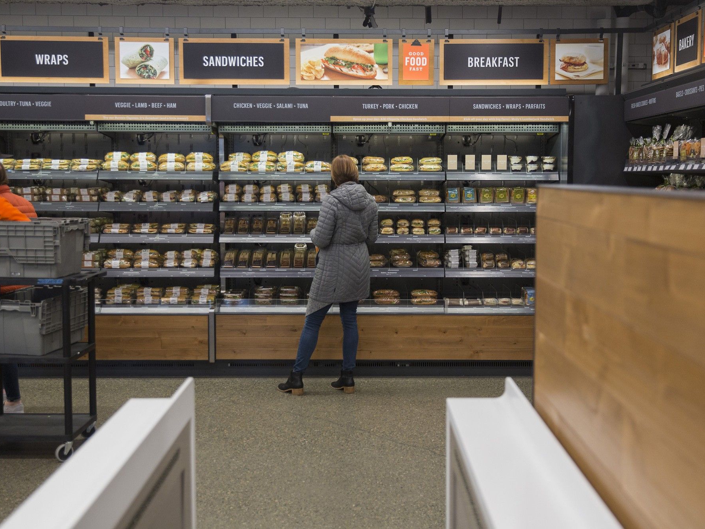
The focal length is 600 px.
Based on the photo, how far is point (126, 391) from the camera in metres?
4.82

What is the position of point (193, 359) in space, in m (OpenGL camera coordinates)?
(-1.37, -0.82, -5.20)

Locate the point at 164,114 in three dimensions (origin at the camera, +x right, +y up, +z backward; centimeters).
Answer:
(-161, 129, -520)

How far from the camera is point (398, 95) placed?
5168 mm

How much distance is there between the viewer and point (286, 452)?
3586 millimetres

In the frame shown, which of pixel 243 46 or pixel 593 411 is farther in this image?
pixel 243 46

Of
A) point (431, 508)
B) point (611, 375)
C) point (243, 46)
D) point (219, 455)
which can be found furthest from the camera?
point (243, 46)

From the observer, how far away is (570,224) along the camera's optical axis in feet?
4.22

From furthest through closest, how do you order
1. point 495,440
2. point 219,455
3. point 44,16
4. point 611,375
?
point 44,16
point 219,455
point 495,440
point 611,375

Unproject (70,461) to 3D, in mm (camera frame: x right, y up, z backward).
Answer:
(-559, -389, -1206)

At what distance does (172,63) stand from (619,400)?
16.5 ft

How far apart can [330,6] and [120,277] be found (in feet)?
12.0

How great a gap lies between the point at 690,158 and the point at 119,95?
4557 mm

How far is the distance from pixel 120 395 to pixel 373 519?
270 centimetres

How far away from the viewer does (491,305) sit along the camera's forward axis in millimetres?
5343

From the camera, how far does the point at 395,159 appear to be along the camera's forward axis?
212 inches

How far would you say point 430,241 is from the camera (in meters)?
5.29

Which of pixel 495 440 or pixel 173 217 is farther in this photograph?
pixel 173 217

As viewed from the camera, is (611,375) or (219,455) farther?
(219,455)

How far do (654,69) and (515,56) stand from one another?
1219mm

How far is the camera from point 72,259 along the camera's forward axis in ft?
12.0

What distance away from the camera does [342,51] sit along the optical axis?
5156mm

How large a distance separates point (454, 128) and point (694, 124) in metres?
1.94
